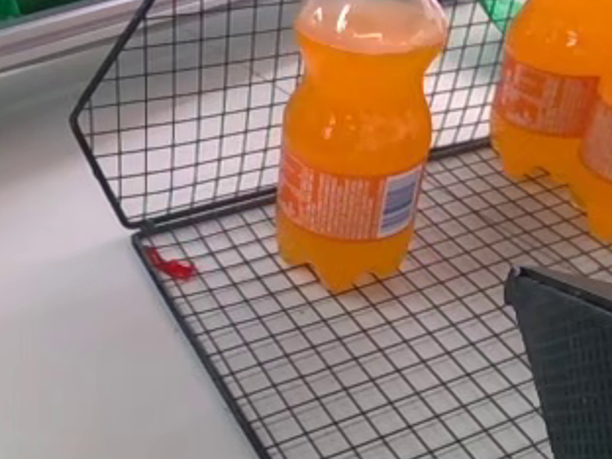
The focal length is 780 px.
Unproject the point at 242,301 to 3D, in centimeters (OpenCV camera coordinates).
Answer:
(-2.9, 3.2, 34.5)

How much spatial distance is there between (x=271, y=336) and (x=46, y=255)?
117 millimetres

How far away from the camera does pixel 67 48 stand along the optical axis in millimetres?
431

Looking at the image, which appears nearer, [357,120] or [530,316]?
[530,316]

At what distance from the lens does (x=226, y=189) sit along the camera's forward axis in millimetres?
410

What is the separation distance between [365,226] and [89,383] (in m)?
0.130

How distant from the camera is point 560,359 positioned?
9.5cm

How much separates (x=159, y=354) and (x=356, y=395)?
8.0cm

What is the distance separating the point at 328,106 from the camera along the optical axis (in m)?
0.307

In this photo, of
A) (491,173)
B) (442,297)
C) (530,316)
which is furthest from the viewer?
(491,173)

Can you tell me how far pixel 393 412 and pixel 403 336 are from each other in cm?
4.3

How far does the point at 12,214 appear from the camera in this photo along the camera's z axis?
0.383m

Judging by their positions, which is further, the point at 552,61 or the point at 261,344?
the point at 552,61

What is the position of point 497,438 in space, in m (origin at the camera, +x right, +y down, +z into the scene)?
(0.069, 0.077, 0.298)

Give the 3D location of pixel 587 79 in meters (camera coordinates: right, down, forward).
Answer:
(0.133, -0.072, 0.396)

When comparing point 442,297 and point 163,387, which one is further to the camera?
point 442,297

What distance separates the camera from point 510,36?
1.365 ft

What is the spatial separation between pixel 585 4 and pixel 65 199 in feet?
0.885

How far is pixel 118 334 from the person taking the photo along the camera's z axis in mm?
322

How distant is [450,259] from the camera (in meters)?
0.380

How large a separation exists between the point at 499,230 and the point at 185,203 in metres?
0.156

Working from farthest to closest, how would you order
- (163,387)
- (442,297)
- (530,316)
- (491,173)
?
1. (491,173)
2. (442,297)
3. (163,387)
4. (530,316)

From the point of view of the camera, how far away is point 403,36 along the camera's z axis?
11.66 inches
